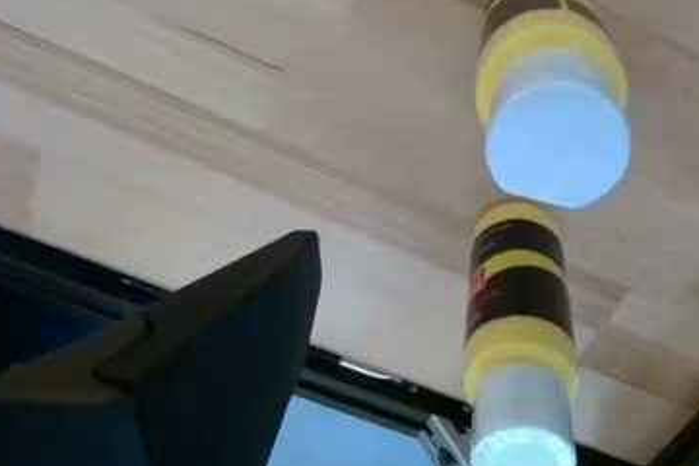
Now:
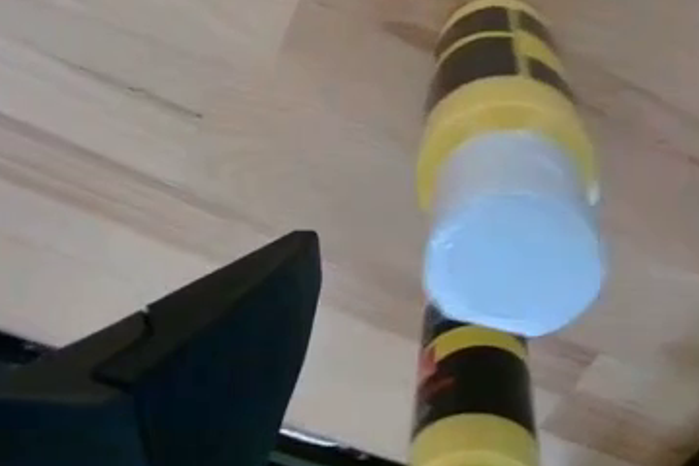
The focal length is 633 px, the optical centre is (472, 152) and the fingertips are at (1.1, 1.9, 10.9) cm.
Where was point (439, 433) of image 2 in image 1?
[488, 332]
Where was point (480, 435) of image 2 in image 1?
[525, 332]
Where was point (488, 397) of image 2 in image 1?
[531, 303]
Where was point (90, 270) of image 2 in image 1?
[186, 211]
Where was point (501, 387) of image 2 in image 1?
[543, 296]
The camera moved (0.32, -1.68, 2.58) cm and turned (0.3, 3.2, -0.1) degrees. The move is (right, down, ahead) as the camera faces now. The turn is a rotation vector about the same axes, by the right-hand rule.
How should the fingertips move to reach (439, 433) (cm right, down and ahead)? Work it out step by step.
Match in image 1: (488, 332)
Lens distortion: small
With the camera's turn undone = (488, 332) rotated by (-0.3, -3.2, 0.1) degrees = (452, 336)
Parallax in y = 336 - 433 = -97 px
Pixels from centre = 336 - 152 = 184 px
Depth = (focal length * move down - pixels from centre * move ahead) / parallax = (633 * (-1.68) - 184 * 2.58) / (-97) = (-1063.44 - 474.72) / (-97) = -1538.16 / (-97) = 15.9 cm
Right of the camera = (x - centre x) * depth / focal length = (439 - 472) * 15.9 / 633 = -0.8 cm
Down from the camera = (y - centre y) * depth / focal length = (433 - 152) * 15.9 / 633 = 7.1 cm
From the fingertips = (right, down, depth) - fingertips = (-0.8, 7.1, 15.9) - (1.1, 1.9, 10.9) = (-1.9, 5.2, 5.0) cm
Between the fingers? no
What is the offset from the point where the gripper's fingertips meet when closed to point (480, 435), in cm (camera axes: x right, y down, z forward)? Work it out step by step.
Match in image 1: (525, 332)
Lens distortion: small
With the camera's turn undone = (525, 332) rotated by (-0.3, -3.2, 0.1) degrees = (489, 335)
Parallax in y = 335 - 435 = -100 px
Pixels from centre = 335 - 152 = 183 px
Depth = (focal length * move down - pixels from centre * move ahead) / parallax = (633 * (-1.68) - 183 * 2.58) / (-100) = (-1063.44 - 472.14) / (-100) = -1535.58 / (-100) = 15.4 cm
Right of the camera = (x - centre x) * depth / focal length = (480 - 472) * 15.4 / 633 = 0.2 cm
Down from the camera = (y - centre y) * depth / focal length = (435 - 152) * 15.4 / 633 = 6.9 cm
From the fingertips = (right, down, depth) - fingertips = (0.2, 6.9, 15.4) - (1.1, 1.9, 10.9) = (-0.9, 5.0, 4.5) cm
Between the fingers? no
